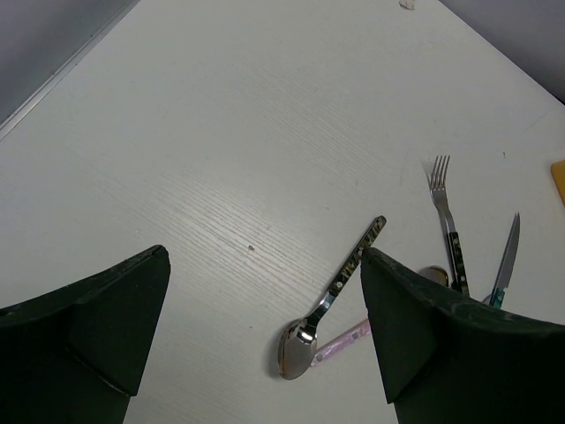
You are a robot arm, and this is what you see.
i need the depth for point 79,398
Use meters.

0.085

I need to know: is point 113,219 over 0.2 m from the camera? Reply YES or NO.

YES.

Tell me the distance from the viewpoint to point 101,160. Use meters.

0.335

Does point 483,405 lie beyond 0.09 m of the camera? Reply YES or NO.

NO.

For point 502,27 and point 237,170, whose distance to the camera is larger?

point 502,27

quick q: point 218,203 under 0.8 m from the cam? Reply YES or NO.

YES.

